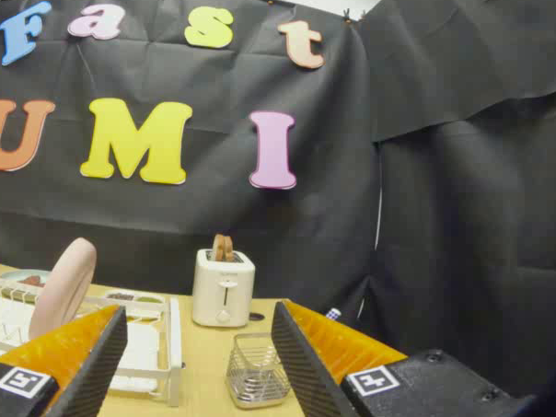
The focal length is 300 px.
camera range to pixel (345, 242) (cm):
106
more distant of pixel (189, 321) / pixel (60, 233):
pixel (60, 233)
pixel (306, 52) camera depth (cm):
107
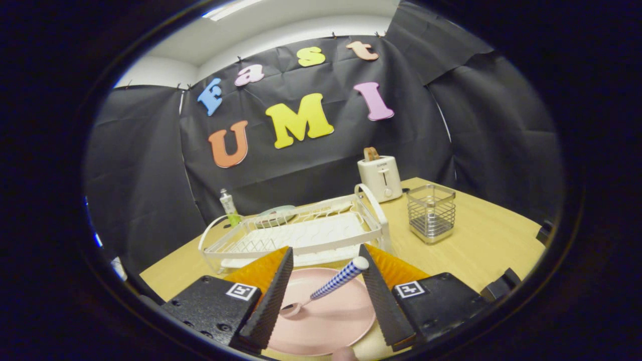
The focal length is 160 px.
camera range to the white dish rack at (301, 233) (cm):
45
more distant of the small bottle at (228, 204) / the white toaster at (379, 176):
small bottle
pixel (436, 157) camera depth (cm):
81
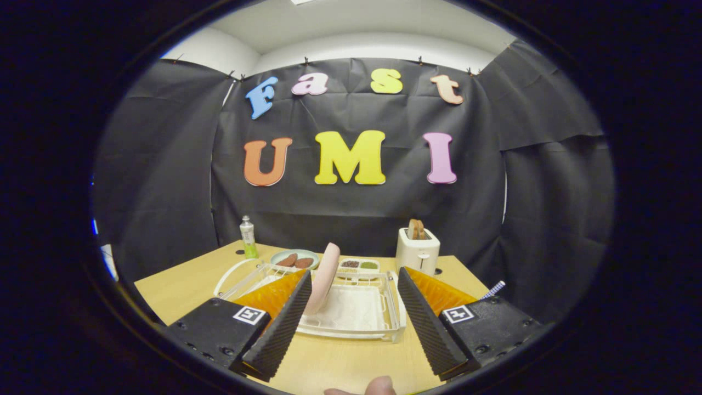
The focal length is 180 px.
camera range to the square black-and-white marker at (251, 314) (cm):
6
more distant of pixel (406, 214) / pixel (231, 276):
pixel (406, 214)
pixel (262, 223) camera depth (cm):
89
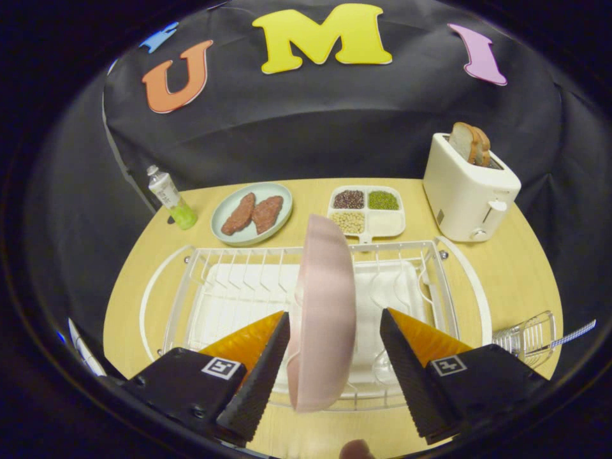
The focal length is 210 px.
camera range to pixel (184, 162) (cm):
64
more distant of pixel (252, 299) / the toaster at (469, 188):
pixel (252, 299)
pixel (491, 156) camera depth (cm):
25
